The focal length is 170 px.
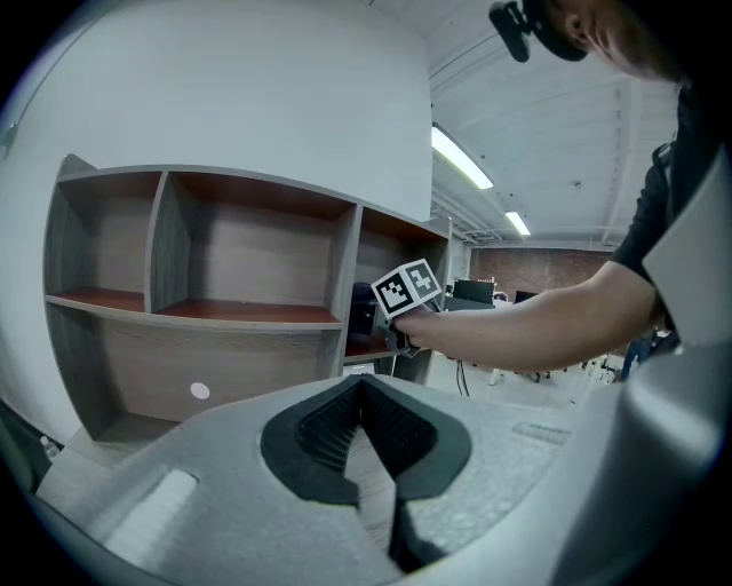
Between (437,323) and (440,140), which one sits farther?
(440,140)

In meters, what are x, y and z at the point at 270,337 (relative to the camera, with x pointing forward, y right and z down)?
(0.353, -0.210, 0.106)

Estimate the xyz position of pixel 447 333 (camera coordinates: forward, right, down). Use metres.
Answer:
(0.247, 0.128, 0.067)

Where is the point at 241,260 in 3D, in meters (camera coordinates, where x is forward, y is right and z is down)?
(0.308, -0.250, -0.061)

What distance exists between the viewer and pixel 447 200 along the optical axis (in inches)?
121.68

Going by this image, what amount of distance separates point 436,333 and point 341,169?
17.06 inches

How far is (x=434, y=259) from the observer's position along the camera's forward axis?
0.436 meters

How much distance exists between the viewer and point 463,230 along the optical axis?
429.0 cm

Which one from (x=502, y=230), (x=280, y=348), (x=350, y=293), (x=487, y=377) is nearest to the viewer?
(x=350, y=293)

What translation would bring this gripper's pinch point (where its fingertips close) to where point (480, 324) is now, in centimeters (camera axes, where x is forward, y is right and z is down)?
(11.1, 16.1, -0.3)

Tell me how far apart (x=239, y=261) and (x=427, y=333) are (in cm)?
38.1

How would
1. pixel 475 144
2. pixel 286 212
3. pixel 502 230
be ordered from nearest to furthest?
pixel 286 212
pixel 475 144
pixel 502 230

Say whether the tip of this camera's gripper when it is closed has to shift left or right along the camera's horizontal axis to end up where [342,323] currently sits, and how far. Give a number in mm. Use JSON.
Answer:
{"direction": "left", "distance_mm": 45}

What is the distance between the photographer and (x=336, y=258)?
33.8 cm

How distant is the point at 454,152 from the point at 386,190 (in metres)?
1.623

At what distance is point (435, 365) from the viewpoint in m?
2.388

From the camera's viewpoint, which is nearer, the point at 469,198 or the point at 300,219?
the point at 300,219

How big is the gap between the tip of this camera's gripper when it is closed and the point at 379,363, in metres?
0.448

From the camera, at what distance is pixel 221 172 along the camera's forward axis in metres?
0.172

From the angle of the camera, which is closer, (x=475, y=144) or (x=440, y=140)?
(x=440, y=140)

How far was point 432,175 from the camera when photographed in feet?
8.039

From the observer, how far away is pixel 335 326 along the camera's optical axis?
0.285 metres

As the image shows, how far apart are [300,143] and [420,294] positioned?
43.8cm

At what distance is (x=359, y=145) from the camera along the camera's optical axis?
1.316 feet

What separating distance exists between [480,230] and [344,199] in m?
4.957

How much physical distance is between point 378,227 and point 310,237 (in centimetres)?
15.7

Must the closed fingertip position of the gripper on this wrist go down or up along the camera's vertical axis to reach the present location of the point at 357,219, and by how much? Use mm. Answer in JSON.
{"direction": "up", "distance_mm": 172}
